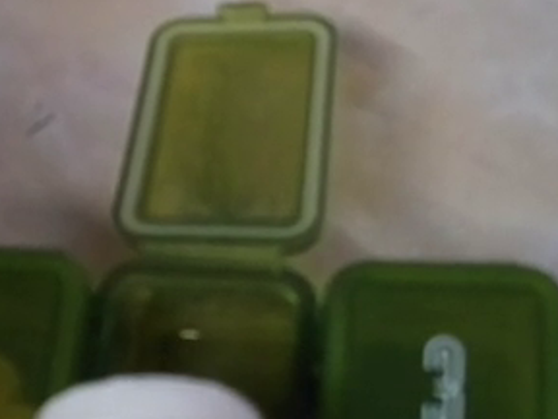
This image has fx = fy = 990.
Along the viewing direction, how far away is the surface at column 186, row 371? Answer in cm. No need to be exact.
approximately 12 cm
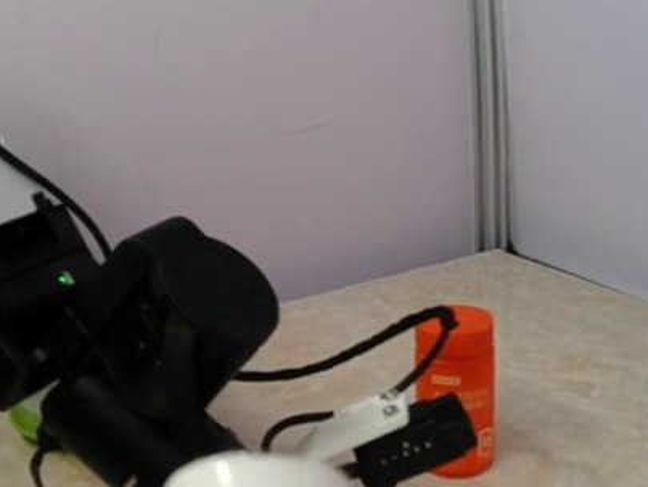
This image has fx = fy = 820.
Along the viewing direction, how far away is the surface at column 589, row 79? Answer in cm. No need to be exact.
approximately 89 cm
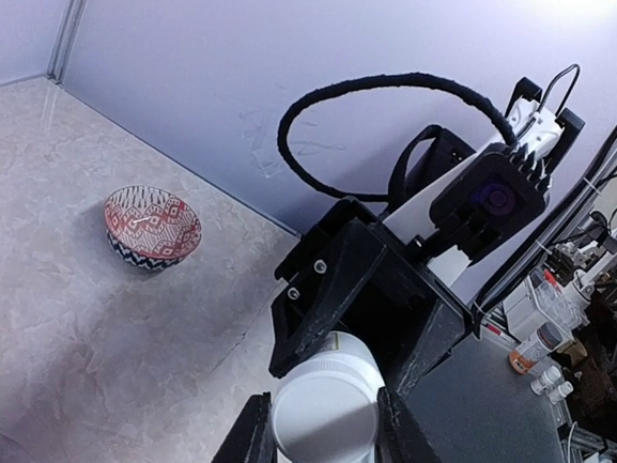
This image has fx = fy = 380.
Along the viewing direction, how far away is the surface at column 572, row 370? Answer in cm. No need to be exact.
approximately 253 cm
